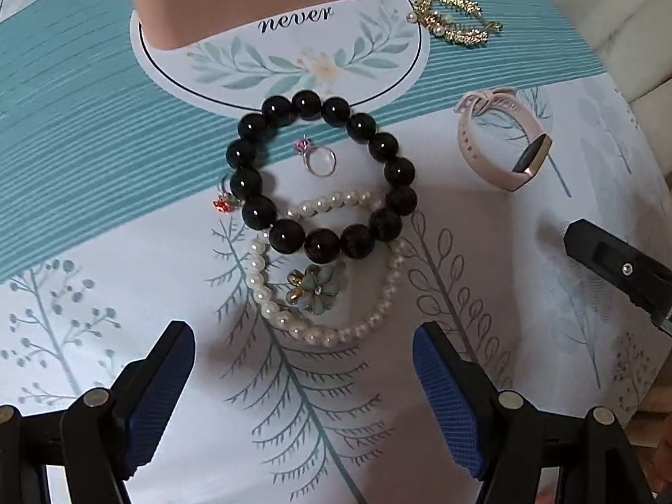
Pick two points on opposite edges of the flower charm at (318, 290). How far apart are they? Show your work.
Actual span ≈ 2.1 cm
Edge pixels: (291, 287), (337, 292)
Apparent span = √((337 − 291)² + (292 − 287)²) = 46 px
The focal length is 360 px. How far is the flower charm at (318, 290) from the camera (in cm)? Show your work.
Distance = focal length × actual span / apparent span = 360 × 2.1 / 46 = 16.4 cm
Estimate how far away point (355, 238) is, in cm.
14.9
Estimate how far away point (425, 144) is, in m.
0.185
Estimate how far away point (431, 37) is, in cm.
20.9
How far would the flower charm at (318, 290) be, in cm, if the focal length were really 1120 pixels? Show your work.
Distance = focal length × actual span / apparent span = 1120 × 2.1 / 46 = 51.1 cm
